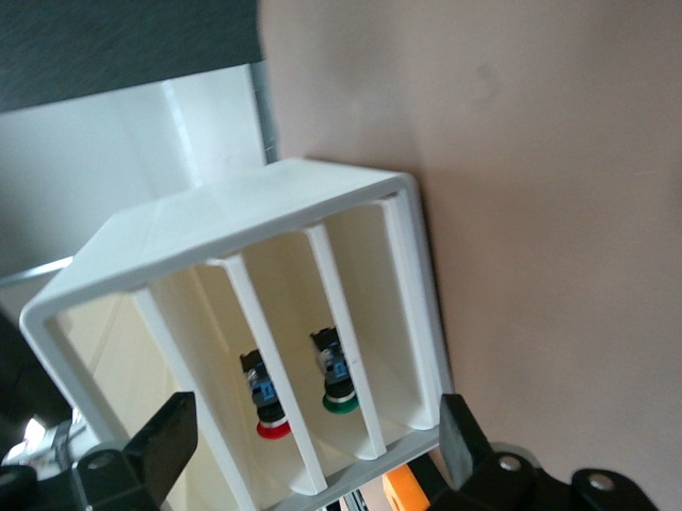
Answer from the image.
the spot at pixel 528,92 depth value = 208 millimetres
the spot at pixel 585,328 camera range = 223 millimetres
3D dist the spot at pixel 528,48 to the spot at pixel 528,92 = 20 millimetres
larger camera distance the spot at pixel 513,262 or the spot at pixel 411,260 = the spot at pixel 411,260
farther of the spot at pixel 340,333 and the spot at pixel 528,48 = the spot at pixel 340,333
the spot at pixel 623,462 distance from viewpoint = 229 millimetres
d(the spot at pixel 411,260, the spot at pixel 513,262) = 107 millimetres
